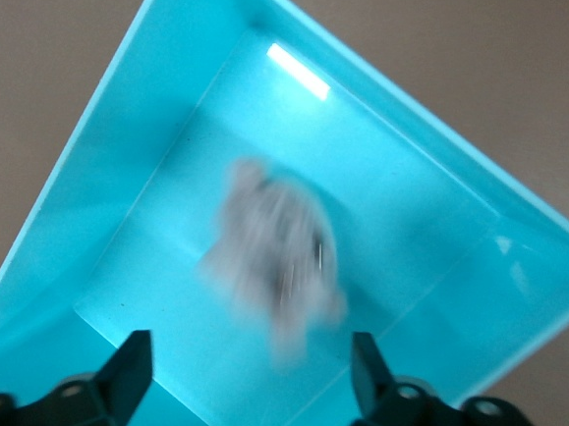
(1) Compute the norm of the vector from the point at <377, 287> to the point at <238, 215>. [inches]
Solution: 4.7 inches
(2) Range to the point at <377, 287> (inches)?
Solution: 11.4 inches
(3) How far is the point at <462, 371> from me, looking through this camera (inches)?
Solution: 7.9 inches
